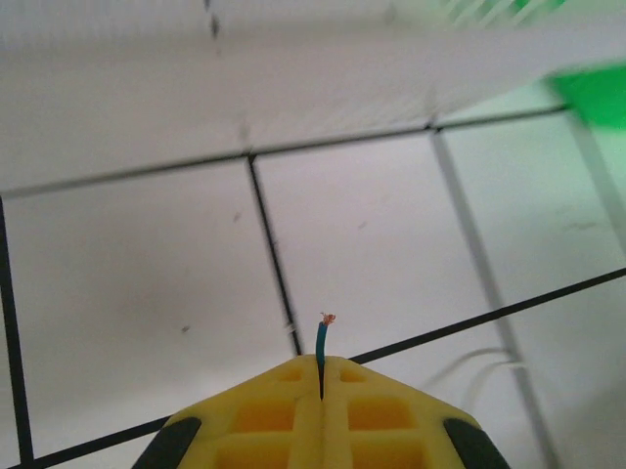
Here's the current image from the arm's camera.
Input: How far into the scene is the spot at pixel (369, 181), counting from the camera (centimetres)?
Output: 19 centimetres
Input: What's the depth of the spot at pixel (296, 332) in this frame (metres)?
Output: 0.16 metres
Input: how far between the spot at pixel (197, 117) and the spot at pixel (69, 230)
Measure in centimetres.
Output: 12 centimetres
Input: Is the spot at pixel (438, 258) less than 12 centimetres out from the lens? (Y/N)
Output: N
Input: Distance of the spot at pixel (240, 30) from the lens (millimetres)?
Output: 187 millimetres
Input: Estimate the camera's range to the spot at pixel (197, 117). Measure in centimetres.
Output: 6 centimetres
